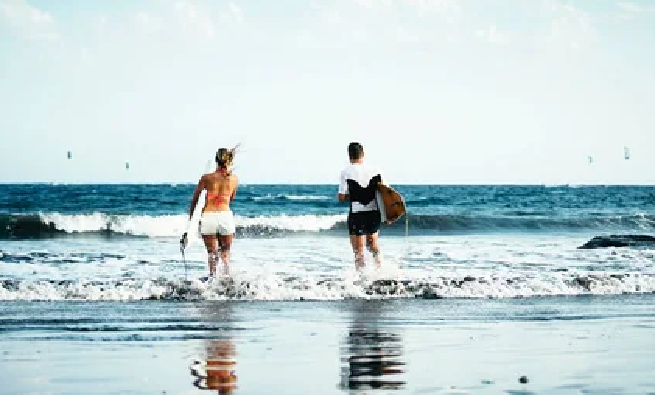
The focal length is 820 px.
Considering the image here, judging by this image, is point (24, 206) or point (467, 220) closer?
point (467, 220)

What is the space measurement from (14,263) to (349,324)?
28.1ft

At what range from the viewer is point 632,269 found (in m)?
13.4

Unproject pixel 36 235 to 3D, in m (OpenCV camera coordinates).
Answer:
(-9.15, 1.20, 25.59)

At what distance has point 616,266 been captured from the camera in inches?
549

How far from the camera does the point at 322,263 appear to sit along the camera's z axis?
1453 cm

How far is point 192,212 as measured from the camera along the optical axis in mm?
10471

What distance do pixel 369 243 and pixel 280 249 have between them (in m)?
7.51

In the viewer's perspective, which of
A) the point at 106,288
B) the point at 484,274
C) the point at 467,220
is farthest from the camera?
the point at 467,220

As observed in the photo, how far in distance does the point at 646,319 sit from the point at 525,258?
827 centimetres

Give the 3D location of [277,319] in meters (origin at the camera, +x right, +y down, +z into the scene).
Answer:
(-0.46, 1.14, 7.63)

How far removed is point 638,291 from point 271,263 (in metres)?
6.34

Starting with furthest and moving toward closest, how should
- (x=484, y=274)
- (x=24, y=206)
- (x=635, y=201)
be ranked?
(x=635, y=201) → (x=24, y=206) → (x=484, y=274)

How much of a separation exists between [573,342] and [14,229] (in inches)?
917

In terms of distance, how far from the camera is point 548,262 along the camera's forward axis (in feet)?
49.7

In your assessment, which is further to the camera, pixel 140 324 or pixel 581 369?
pixel 140 324

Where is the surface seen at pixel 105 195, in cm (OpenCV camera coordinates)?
(-1452, -15, 5313)

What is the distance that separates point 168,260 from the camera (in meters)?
14.8

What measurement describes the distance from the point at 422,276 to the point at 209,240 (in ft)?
10.2

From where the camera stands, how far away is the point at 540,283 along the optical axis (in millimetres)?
10900

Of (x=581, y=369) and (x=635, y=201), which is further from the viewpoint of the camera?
(x=635, y=201)

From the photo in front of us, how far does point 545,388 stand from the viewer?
4175 mm

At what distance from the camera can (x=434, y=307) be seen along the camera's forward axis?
8.96m
